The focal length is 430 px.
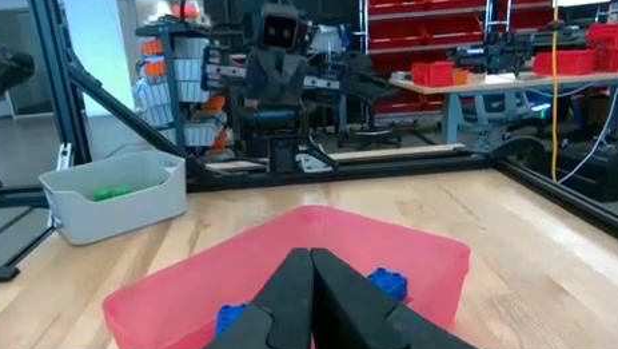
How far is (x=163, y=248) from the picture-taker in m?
0.540

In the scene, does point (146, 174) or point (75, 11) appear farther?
point (75, 11)

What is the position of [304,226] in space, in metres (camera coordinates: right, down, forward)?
(-0.005, 0.057, 0.470)

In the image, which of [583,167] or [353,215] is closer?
[353,215]

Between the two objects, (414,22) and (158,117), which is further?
(414,22)

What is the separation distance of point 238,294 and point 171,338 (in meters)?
0.076

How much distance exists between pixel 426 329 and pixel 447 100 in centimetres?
298.3

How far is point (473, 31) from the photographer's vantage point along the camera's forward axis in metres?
4.365

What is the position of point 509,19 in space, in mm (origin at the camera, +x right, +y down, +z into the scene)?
(1856, -1445, 4282)

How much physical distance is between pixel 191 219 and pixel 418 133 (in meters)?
3.641

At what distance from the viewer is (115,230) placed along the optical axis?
57.6 centimetres

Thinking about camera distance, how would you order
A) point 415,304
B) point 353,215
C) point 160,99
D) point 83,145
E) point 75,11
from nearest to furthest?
point 415,304
point 353,215
point 83,145
point 160,99
point 75,11

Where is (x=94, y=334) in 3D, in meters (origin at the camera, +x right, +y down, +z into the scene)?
(-0.197, 0.147, 0.373)

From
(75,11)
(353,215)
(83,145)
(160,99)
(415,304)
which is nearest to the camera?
(415,304)

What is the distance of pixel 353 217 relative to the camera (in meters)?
0.443

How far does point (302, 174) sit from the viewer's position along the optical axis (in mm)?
755

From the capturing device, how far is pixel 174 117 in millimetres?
2813

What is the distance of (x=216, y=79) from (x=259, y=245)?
0.745 feet

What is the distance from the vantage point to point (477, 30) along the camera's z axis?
4359mm

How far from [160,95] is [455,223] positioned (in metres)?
2.571

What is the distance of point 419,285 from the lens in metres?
0.406

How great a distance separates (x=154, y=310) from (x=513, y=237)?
0.413m

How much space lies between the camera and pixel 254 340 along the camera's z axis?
6.0cm
